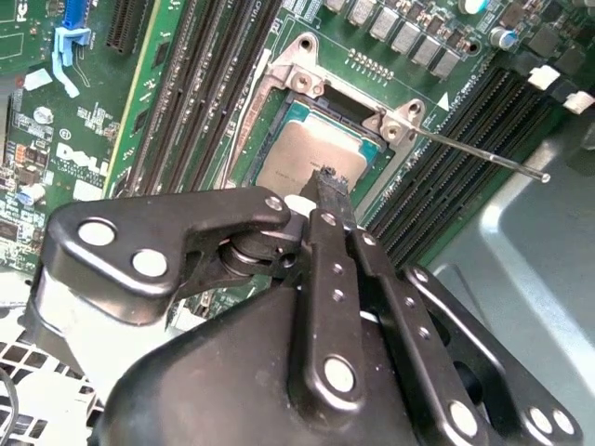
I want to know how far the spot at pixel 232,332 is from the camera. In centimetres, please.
6.8
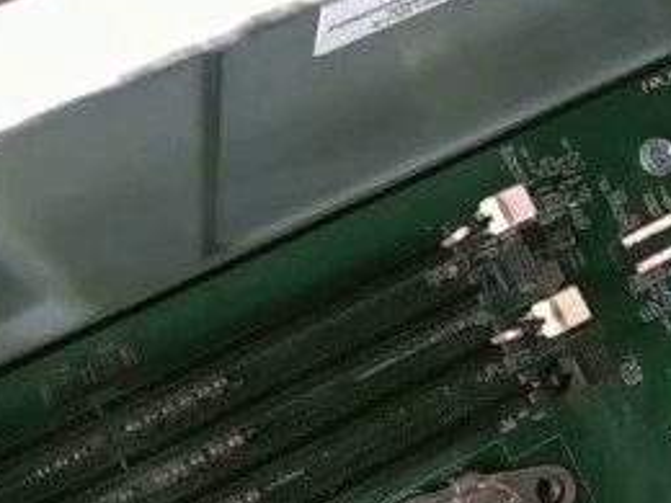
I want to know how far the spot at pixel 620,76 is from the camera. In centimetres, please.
20.7
